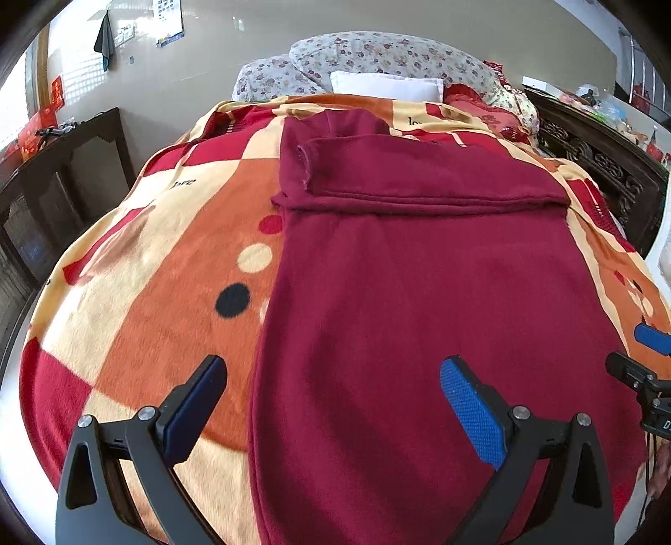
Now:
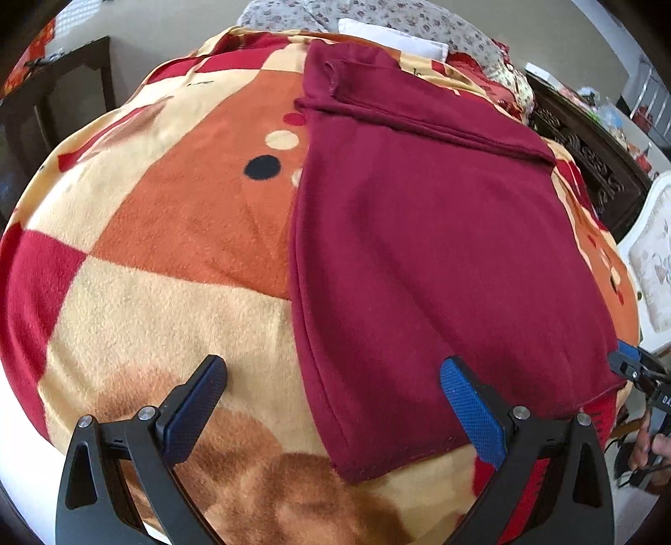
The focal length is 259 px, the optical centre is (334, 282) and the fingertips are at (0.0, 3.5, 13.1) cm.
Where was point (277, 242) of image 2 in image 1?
[241, 395]
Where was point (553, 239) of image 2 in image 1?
[570, 306]
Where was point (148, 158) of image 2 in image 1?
[132, 290]
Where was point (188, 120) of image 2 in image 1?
[167, 238]
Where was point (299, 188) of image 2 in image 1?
[262, 330]
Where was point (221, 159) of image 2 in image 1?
[195, 292]
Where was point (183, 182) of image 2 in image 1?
[161, 321]
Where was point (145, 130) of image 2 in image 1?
[130, 251]
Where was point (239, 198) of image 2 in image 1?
[209, 341]
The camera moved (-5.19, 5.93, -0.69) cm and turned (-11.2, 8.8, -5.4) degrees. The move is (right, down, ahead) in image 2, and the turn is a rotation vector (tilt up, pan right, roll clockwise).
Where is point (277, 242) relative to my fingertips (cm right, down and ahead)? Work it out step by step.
Same point in image 1: (241, 395)
Lens distortion: too large to triangulate
Depth: about 15.0 cm
Right of the camera = (x - centre x) * depth / focal length = (277 - 334) * 15.0 / 259 = -3.3 cm
Down from the camera = (y - centre y) * depth / focal length = (242 - 282) * 15.0 / 259 = -2.3 cm
Offset = (right, down, depth) - fingertips = (-3.3, -2.3, 15.0) - (0.0, 3.5, 13.1) = (-3.3, -5.8, 1.9) cm
Between the fingers? no
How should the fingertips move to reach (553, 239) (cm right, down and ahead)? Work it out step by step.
Same point in image 1: (570, 306)
Lens distortion: too large to triangulate
Depth: about 20.0 cm
Right of the camera: about 23.7 cm
Down from the camera: about -4.7 cm
Offset = (right, down, depth) - fingertips = (23.7, -4.7, 20.0) - (0.0, 3.5, 13.1) = (23.7, -8.2, 6.9) cm
Between the fingers? no
